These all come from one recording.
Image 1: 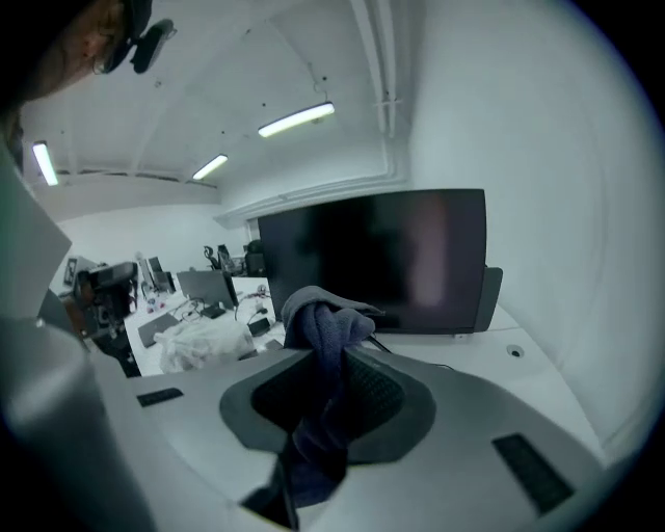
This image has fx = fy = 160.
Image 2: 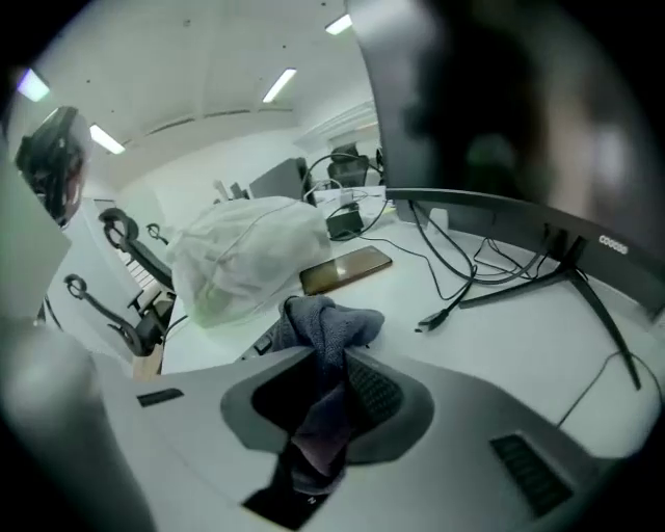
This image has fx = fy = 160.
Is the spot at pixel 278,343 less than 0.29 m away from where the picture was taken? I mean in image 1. Nope
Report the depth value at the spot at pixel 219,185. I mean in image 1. The camera is 3.65 m from the spot at pixel 219,185.
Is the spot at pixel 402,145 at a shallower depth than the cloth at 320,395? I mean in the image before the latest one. Nope
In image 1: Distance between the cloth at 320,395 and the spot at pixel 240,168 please Close to 4.81 m.
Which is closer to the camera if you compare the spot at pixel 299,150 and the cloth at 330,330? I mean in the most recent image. the cloth at 330,330
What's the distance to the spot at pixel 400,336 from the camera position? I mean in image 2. I'd say 0.15 m.
